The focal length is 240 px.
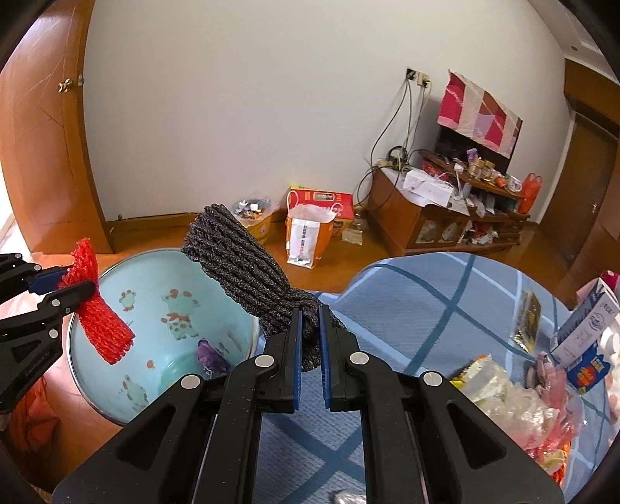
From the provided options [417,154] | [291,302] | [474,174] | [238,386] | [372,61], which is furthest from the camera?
[417,154]

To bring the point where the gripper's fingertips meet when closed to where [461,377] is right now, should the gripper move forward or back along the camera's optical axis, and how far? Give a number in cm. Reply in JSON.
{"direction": "forward", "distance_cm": 2.6}

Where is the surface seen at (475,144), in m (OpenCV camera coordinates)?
(1.140, -0.746, 1.193)

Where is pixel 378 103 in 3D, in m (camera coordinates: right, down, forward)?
(0.412, -0.861, 1.128)

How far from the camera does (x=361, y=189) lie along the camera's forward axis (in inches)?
57.71

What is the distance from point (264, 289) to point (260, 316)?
0.053 feet

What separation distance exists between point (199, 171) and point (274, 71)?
664 millimetres

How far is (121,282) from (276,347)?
0.283 metres

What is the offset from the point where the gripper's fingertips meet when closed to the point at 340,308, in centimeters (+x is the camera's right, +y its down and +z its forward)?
(3.1, 1.5, 9.6)

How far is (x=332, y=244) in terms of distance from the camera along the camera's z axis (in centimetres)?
135.1

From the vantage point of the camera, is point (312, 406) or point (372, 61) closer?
point (312, 406)

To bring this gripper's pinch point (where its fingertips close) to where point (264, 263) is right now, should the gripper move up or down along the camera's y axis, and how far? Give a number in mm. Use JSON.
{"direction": "up", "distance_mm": 31}

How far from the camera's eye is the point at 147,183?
1.103 meters

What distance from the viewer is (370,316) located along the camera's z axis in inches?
8.59

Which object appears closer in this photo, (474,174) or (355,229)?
(474,174)

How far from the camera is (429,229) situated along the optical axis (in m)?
1.168

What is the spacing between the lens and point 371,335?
202mm

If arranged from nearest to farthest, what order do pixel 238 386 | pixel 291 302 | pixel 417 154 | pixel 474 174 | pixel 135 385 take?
pixel 238 386 → pixel 291 302 → pixel 135 385 → pixel 474 174 → pixel 417 154

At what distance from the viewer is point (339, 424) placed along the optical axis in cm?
13.6

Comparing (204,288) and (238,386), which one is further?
(204,288)

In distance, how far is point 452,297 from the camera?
249mm

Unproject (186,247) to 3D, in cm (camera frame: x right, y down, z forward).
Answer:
(-8.4, -0.4, 15.1)

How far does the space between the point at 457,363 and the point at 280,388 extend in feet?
0.663

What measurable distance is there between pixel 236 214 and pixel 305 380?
1.109m

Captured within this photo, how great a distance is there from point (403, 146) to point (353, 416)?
1539 mm

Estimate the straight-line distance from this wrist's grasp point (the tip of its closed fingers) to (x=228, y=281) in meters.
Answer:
0.054

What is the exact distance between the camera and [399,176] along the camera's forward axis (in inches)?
47.19
